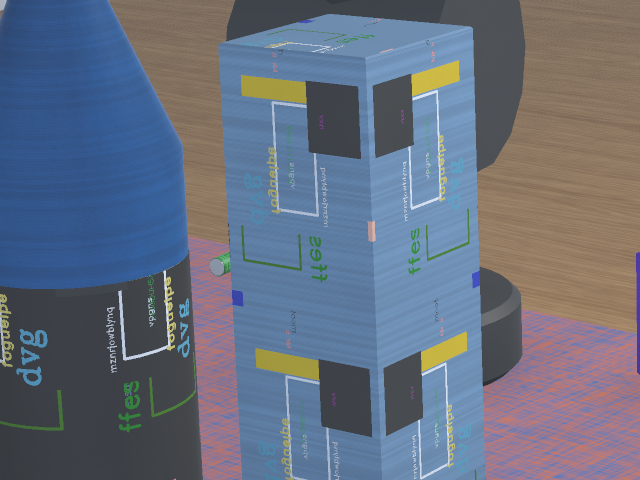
Ranking point (52,375) and point (613,448) by depth, the farther comes out as point (613,448).
The distance from the camera to point (602,247) exceeds that to point (112,97) by 313.3 centimeters.
Point (294,260) appears at a camera distance of 93.1 centimeters.
By my estimate, point (625,309) is 357.5 centimeters from the camera.
The camera is separated from point (20,67) by 77.1 centimeters.
A string stretched from point (602,247) to point (52,375) would measure 317.2 centimeters.
